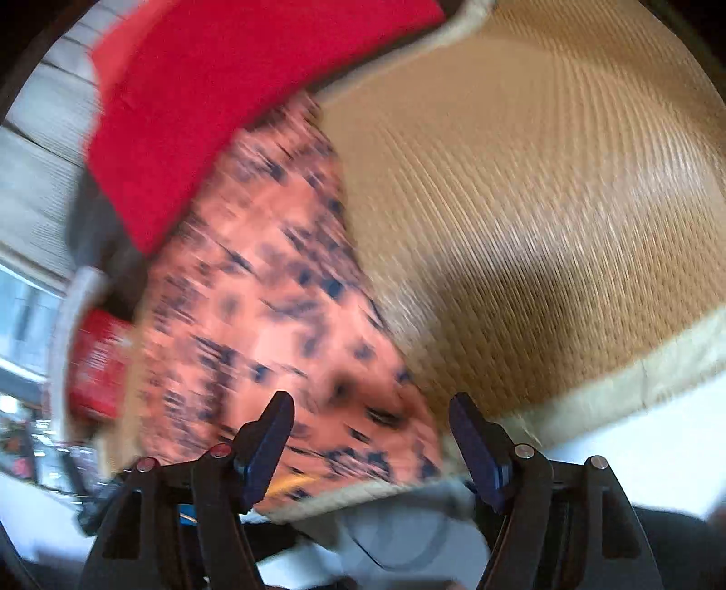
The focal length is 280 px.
The point at (140,217) and the point at (193,138) differ in depth, and the closer of them is the point at (193,138).
The camera is separated from the point at (176,226) by 50.3 centimeters.
The distance between the lens and the point at (210,134) is 38.8 centimeters.
The point at (461,433) sits 9.2 centimeters from the camera.
The point at (256,482) has a depth from the camera of 6.9 centimeters.
In this image, the depth of the point at (527,464) is roughly 6.3 centimeters.
